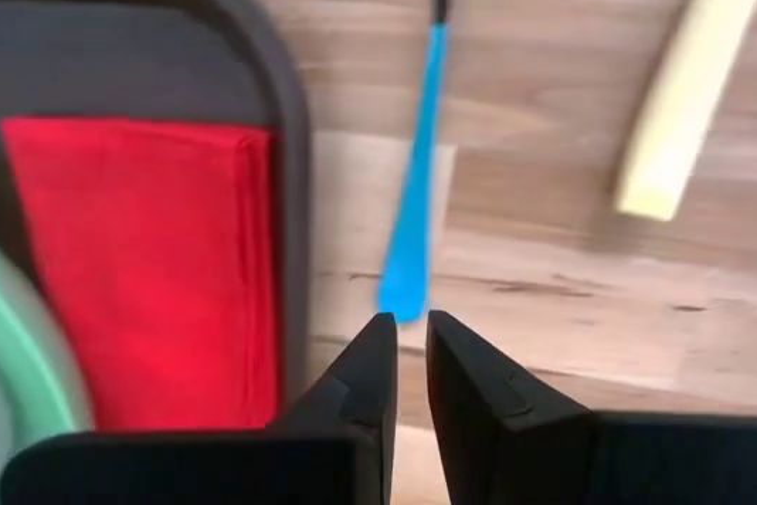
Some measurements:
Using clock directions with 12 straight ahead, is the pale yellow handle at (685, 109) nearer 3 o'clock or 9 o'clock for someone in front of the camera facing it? 9 o'clock
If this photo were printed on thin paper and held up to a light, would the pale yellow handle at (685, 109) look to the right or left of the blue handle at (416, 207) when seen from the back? Left
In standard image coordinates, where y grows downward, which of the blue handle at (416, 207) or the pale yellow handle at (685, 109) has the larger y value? The blue handle
